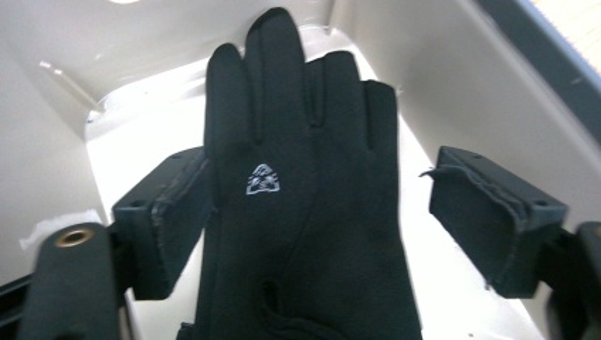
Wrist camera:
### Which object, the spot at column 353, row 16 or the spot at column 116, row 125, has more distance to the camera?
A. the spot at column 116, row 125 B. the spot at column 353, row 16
B

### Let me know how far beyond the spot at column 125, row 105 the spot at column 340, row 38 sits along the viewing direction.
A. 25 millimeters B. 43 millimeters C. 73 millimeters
B

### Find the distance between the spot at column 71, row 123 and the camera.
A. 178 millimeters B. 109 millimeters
A

